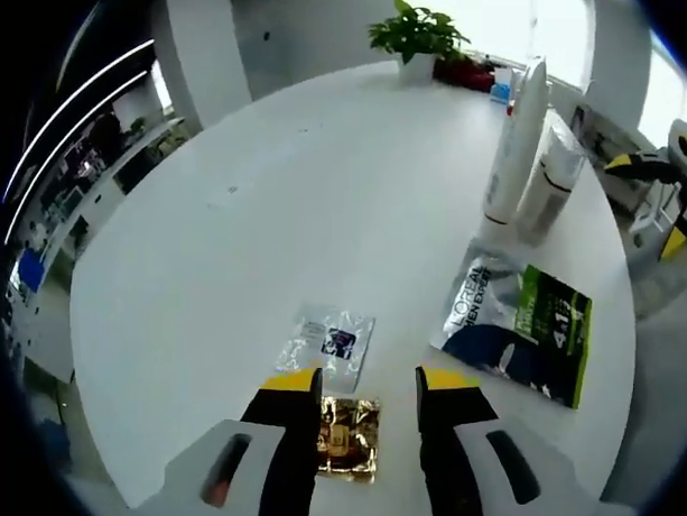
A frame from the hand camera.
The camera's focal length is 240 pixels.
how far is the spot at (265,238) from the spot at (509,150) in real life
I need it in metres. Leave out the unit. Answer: 0.25
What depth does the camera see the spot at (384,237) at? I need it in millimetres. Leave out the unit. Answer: 231
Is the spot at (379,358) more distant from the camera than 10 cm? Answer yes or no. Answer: yes
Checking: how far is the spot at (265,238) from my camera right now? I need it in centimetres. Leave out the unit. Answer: 26
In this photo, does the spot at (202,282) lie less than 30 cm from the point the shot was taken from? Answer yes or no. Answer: yes
